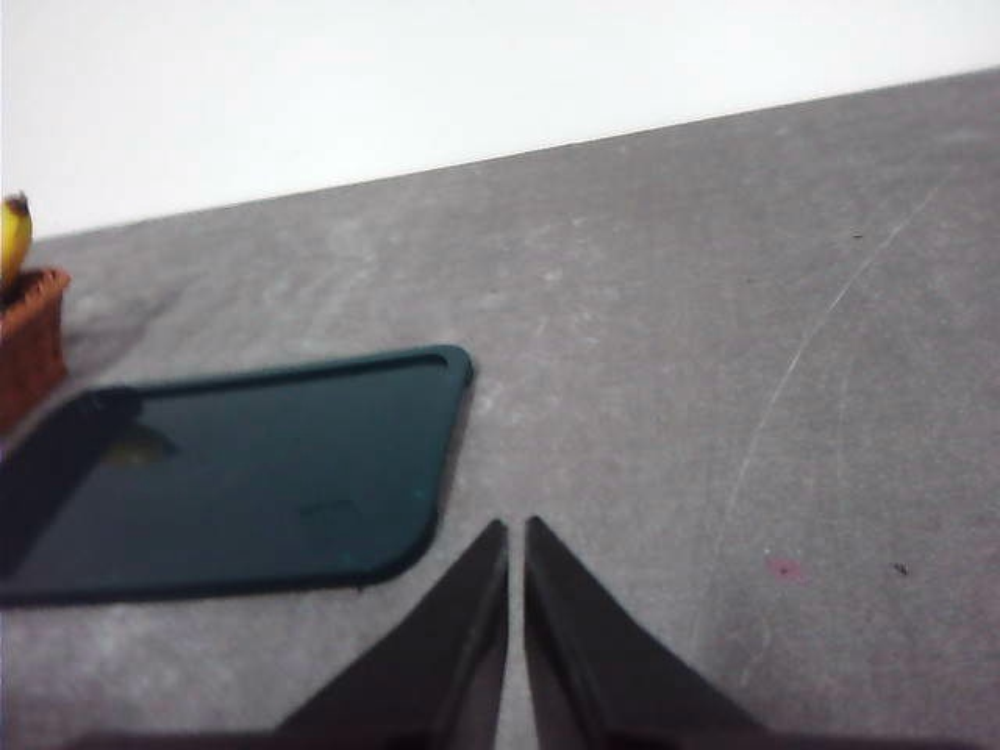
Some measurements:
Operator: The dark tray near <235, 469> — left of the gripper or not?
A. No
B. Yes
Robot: B. Yes
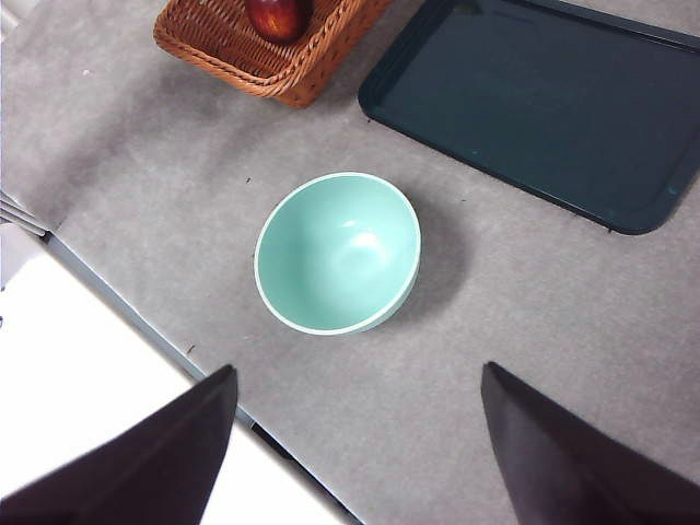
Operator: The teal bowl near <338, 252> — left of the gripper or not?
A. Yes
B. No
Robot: A. Yes
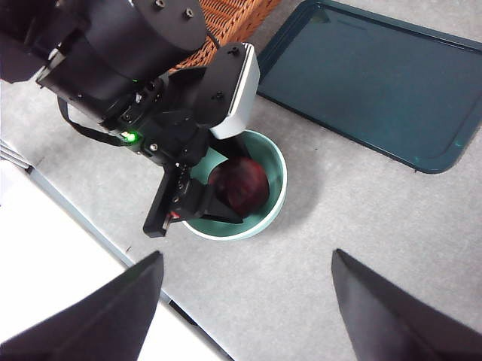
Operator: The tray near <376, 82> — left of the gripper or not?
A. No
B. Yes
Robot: A. No
